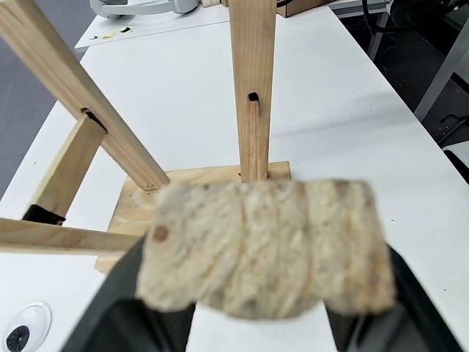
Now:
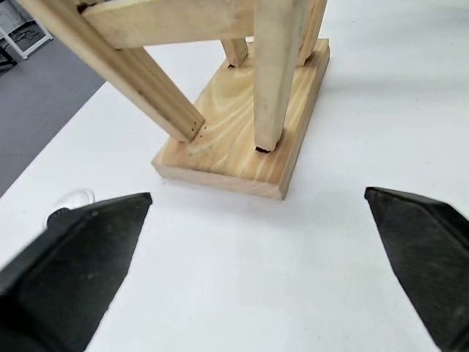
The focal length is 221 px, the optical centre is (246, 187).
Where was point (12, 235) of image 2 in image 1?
out of view
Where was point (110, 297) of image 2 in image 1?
on the gripper
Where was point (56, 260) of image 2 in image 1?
on the gripper
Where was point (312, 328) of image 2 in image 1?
out of view
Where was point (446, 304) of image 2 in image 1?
on the gripper
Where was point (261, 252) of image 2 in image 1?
[207, 319]
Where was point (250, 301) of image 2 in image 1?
out of view
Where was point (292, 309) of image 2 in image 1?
out of view
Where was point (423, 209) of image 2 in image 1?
on the gripper
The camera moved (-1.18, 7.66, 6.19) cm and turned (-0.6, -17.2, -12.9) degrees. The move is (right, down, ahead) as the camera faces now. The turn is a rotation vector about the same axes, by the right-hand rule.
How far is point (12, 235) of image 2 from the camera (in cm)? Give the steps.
In image 1: out of view, so can't triangulate
Estimated depth ≈ 23.5 cm
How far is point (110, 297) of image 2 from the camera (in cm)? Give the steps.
In image 1: it moves with the camera, so can't triangulate
Estimated depth ≈ 7.1 cm
